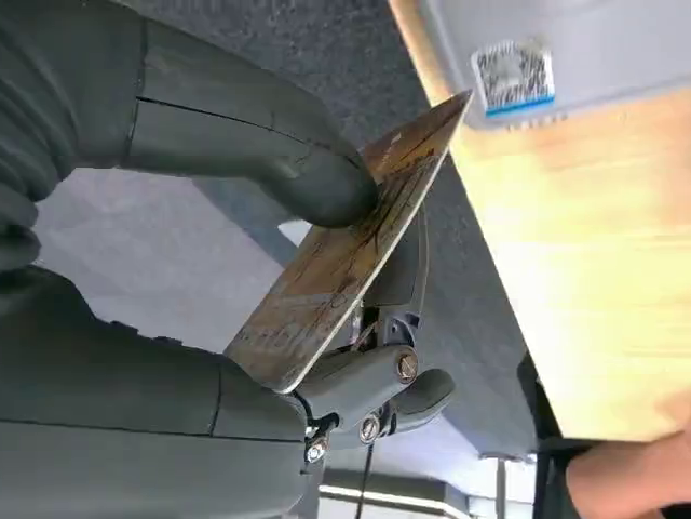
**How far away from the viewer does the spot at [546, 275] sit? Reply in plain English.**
The depth is 27.3 centimeters.

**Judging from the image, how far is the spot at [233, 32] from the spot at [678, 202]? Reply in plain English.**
About 109.0 centimeters, straight-line.

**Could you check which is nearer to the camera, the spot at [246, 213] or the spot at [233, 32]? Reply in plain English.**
The spot at [233, 32] is nearer the lens.

